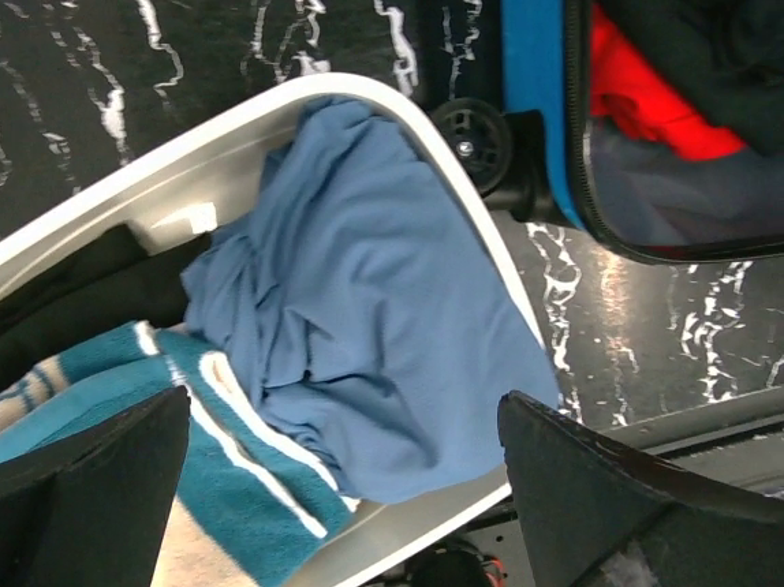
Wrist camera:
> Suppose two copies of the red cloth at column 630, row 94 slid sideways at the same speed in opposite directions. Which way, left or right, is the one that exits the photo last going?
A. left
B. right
A
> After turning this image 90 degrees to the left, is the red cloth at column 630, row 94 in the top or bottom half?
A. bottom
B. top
B
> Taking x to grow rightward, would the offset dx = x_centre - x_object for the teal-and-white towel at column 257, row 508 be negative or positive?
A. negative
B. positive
B
